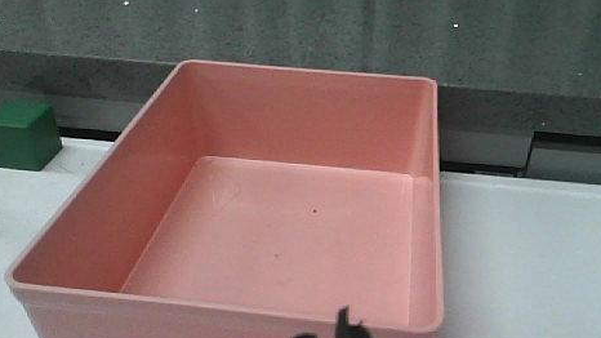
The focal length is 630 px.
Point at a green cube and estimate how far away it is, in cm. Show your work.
Location: (19, 130)
Edges: (21, 101), (21, 168)
Span in pixels = 168 − 101 = 67 px
Physical span ≈ 6.6 cm
Depth = focal length × physical span / span in pixels = 630 × 6.6 / 67 = 62.1 cm
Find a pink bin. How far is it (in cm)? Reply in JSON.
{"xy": [263, 201], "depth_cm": 58.3}
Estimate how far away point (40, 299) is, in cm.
34.7
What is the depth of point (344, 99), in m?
0.590
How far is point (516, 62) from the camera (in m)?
0.638
